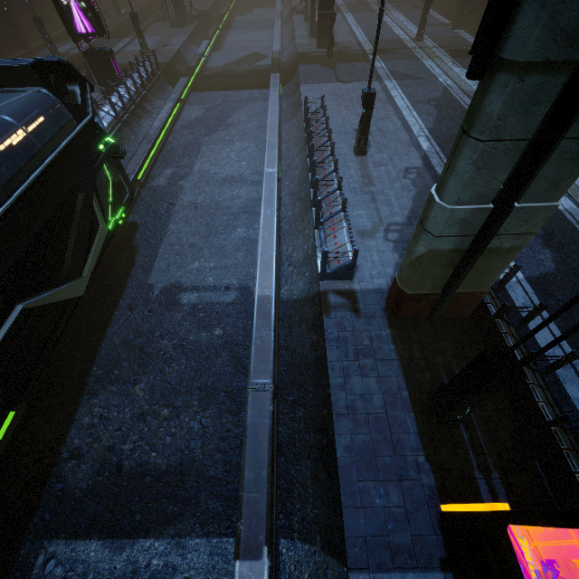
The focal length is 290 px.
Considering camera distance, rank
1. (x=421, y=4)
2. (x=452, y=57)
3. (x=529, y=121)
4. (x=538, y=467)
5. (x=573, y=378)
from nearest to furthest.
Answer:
(x=529, y=121) → (x=538, y=467) → (x=573, y=378) → (x=452, y=57) → (x=421, y=4)

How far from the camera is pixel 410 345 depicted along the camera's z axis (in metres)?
7.42

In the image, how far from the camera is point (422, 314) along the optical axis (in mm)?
7656

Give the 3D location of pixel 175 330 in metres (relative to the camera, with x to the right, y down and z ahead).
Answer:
(-3.59, 1.30, 9.16)

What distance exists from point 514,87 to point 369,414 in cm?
610

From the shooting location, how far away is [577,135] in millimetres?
4098

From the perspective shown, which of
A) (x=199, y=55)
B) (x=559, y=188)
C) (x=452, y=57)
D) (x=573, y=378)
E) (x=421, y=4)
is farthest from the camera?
(x=421, y=4)

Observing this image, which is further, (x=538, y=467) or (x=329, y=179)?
(x=329, y=179)

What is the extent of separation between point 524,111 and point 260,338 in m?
6.88

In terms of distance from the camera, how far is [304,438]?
6.91m

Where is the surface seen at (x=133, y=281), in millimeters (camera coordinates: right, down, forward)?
(-5631, -277, 10445)

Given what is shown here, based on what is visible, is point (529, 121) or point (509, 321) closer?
point (529, 121)

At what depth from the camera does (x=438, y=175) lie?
473 inches

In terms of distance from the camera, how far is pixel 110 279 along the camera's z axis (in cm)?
1055

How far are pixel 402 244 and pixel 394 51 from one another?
21.7 meters

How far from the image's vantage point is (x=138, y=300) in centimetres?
992

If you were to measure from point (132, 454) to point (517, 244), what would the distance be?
9787 mm

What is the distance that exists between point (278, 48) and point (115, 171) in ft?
74.2

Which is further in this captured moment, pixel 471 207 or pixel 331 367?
pixel 331 367

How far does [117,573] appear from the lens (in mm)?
5805

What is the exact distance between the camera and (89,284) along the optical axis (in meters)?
10.2

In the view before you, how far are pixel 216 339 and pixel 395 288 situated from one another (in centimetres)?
541

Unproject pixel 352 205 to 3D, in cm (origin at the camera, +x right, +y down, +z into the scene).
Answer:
(238, -317, 1096)
